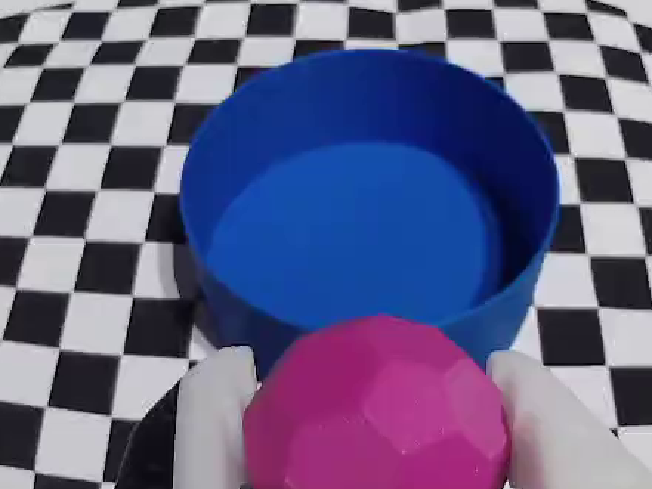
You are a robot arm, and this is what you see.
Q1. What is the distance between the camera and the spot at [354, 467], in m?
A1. 0.092

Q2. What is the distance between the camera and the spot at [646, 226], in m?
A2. 0.253

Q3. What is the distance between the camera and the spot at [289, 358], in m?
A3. 0.109

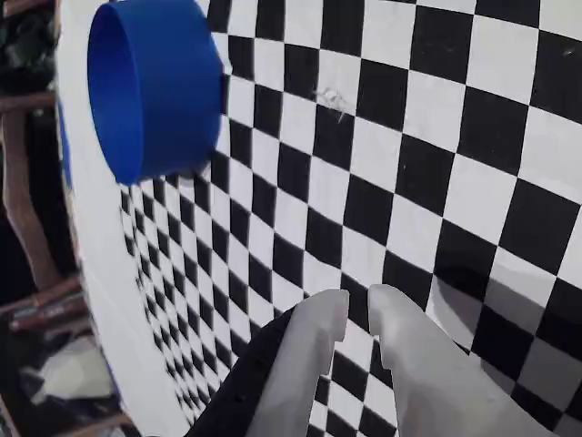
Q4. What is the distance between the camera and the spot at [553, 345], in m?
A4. 0.125

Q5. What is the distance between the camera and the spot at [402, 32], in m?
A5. 0.138

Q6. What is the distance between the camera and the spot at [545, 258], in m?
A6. 0.122

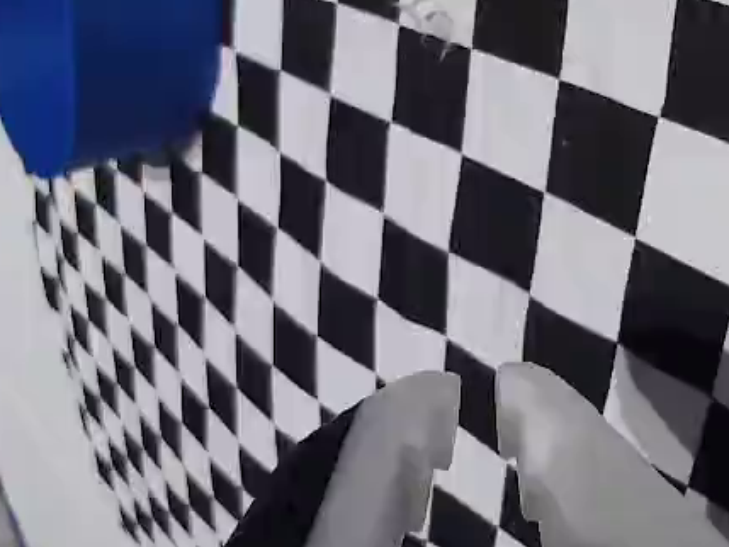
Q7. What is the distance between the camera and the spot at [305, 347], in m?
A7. 0.234

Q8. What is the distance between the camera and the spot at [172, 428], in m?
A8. 0.330

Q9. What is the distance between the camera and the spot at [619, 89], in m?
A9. 0.138

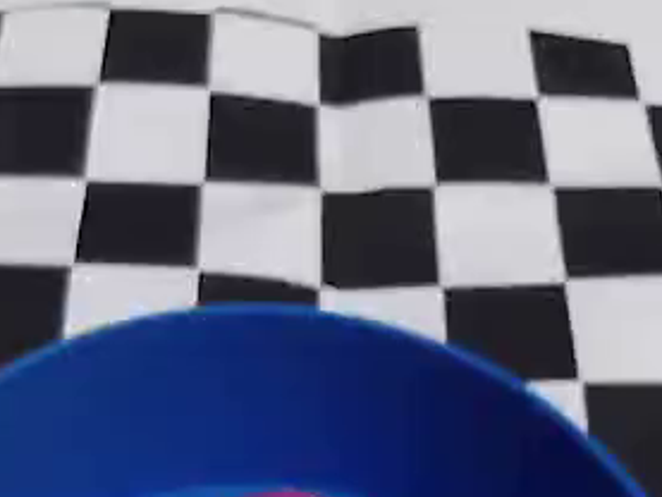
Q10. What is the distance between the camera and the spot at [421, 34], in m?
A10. 0.249

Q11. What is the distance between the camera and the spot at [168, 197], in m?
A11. 0.220

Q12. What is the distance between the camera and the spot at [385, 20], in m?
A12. 0.252

